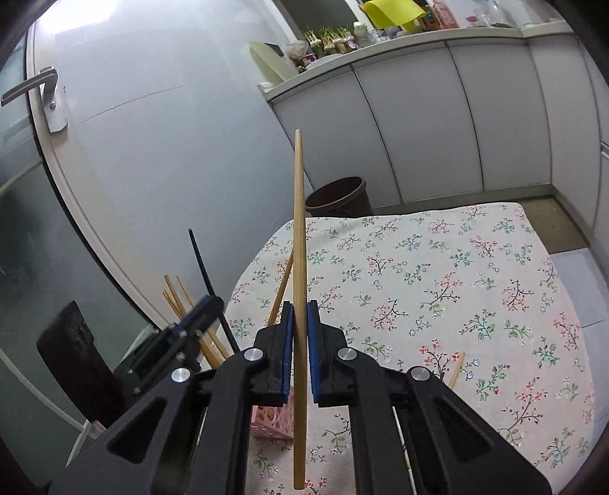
> distance from camera to the grey cabinets at (457,125)?
about 66.7 cm
> depth of pixel (255,148)
about 81.9 cm
> Point to a single wooden chopstick.
(300,228)
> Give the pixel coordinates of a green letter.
not visible
